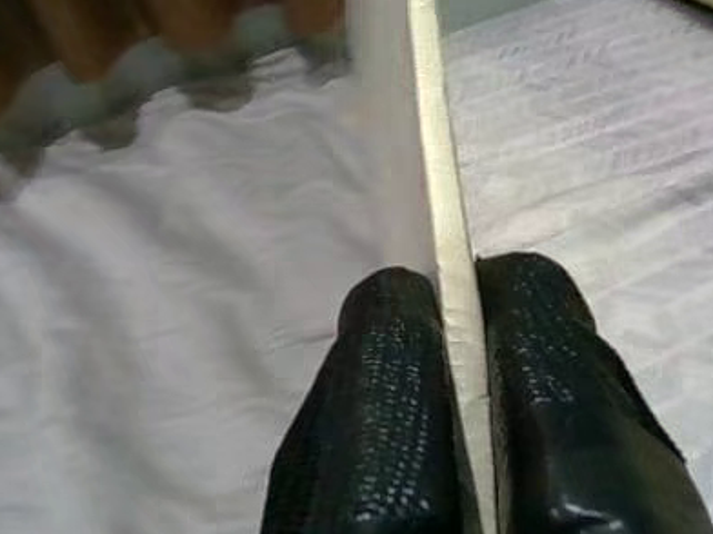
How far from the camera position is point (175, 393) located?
547 mm

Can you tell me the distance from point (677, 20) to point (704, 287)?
0.426m

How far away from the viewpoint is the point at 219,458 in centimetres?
48.6

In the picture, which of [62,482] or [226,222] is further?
[226,222]

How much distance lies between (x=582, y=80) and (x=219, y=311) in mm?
438

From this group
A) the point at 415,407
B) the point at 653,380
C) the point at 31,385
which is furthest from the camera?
the point at 31,385

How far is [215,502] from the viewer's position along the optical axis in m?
0.458

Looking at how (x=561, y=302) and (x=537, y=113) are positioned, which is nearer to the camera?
(x=561, y=302)

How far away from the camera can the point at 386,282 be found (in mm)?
84

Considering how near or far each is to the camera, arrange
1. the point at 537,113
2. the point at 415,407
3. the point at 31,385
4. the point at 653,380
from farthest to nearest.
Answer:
the point at 537,113
the point at 31,385
the point at 653,380
the point at 415,407

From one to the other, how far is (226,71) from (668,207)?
58.1cm

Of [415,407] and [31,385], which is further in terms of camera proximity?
[31,385]

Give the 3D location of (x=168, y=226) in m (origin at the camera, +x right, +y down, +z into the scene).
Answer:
(-0.183, -0.040, 0.724)

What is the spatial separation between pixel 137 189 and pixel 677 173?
53.8 cm

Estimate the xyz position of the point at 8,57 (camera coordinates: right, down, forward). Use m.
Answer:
(-0.387, -0.234, 0.826)

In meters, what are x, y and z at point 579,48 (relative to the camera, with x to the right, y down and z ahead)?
(0.248, -0.245, 0.800)

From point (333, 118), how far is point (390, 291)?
734 mm

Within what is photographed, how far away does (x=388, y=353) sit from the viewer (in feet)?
0.237

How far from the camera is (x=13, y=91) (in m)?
0.834

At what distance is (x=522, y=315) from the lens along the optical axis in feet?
0.248

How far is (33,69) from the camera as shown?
86.1 cm

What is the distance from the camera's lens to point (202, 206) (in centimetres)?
73.3

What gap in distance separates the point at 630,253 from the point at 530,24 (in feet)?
1.441
